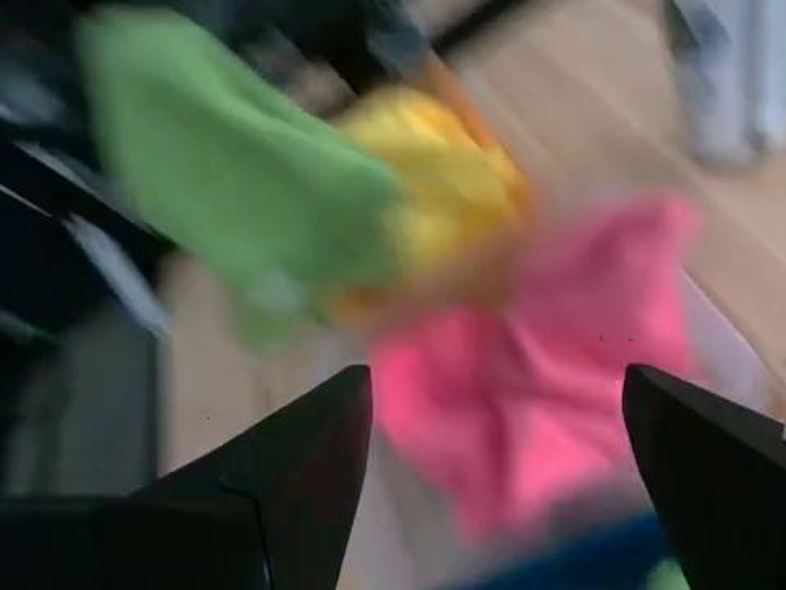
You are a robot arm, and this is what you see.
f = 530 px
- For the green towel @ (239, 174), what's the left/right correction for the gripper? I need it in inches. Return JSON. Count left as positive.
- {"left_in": 4}
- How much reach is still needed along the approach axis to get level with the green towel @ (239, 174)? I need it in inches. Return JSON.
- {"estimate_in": 6}
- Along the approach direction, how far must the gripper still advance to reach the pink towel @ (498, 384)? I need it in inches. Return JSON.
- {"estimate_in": 8}
